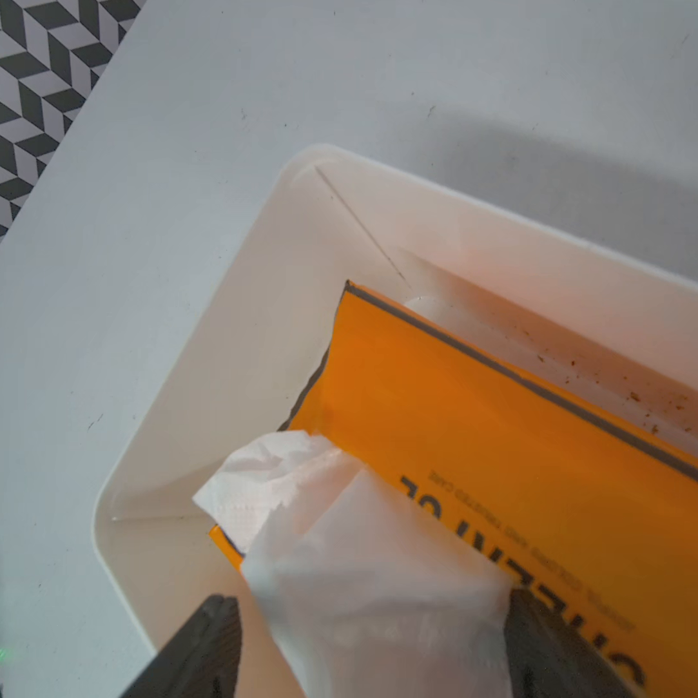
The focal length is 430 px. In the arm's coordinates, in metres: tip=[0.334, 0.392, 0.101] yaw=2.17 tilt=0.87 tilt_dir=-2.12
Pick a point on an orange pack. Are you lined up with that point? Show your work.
Orange pack: pixel (564, 458)
Spot straight below the gripper: (343, 605)
Gap right in the image ≈ 0.047 m
Gap up in the image ≈ 0.030 m
Image right, in the arm's axes = (cos(yaw), sin(yaw)) = (cos(2.17), sin(2.17)) = (-0.564, 0.826)
Image up, in the arm's axes = (-sin(yaw), cos(yaw)) = (-0.826, -0.564)
Move = gap right * image right + gap up * image up = 0.047 * (-0.564, 0.826) + 0.030 * (-0.826, -0.564) = (-0.051, 0.022) m
New position = tip + move = (0.334, 0.392) + (-0.051, 0.022) = (0.283, 0.414) m
Distance to move = sqrt((-0.051)^2 + 0.022^2) = 0.056 m
Lined up (within 0.02 m)? 0.056 >= 0.02, so no
